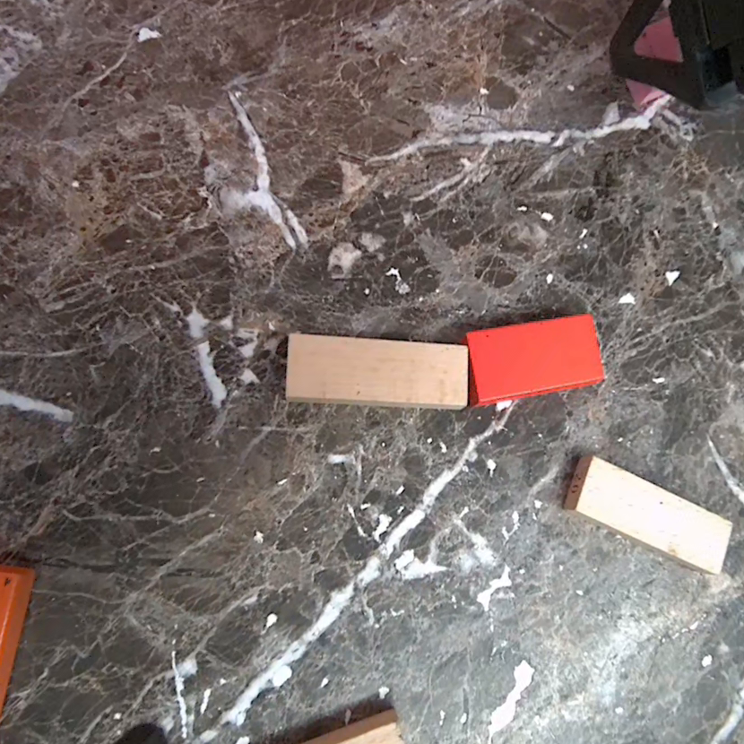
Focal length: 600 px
What's the actual width across the red wooden block at column 535, row 360? Report lengths in cm. Just the number.
=> 3.0
Need the red wooden block at column 535, row 360's length. Report lengths in cm. Just the number.
=> 6.1
